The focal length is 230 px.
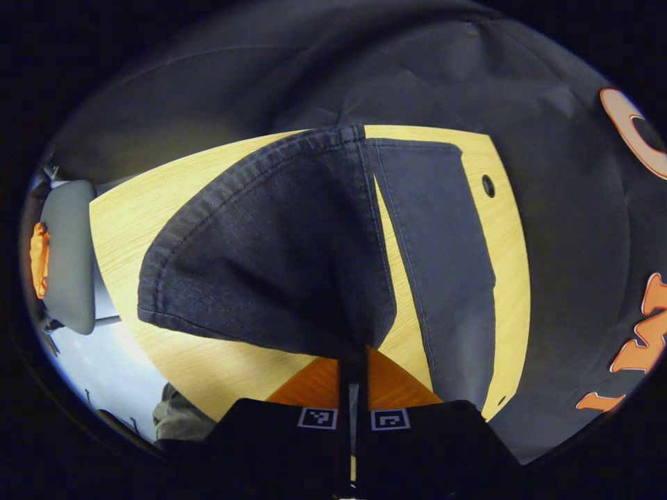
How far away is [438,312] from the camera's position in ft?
0.99

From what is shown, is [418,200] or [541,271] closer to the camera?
[418,200]

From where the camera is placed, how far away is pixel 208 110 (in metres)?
0.55

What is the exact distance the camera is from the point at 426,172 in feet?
1.03

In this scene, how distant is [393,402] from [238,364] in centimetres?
18.4

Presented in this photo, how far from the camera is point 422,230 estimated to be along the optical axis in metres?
0.30

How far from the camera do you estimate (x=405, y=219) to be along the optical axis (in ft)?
0.96

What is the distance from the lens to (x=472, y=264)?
0.34 meters

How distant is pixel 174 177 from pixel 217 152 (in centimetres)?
5.7

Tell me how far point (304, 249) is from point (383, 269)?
0.11 meters

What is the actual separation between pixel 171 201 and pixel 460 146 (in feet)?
1.70

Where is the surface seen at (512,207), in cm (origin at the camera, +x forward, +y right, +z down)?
(46.0, 49.1, -14.1)

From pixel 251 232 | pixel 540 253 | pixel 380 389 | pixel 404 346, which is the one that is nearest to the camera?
pixel 380 389

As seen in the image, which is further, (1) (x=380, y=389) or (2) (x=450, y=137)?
(2) (x=450, y=137)

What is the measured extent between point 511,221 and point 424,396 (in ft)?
1.96

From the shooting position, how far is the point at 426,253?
30.2 cm

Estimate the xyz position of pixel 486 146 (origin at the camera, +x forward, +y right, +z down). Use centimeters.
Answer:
(43.8, 40.8, -33.1)

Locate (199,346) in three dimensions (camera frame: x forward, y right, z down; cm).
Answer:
(17.6, -14.0, 10.9)

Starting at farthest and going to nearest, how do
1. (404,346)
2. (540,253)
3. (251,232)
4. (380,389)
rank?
(540,253)
(404,346)
(251,232)
(380,389)

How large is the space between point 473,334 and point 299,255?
0.36 m

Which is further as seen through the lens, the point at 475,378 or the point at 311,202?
the point at 475,378

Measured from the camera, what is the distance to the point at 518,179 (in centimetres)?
42.7

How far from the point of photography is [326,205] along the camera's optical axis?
0.24 metres
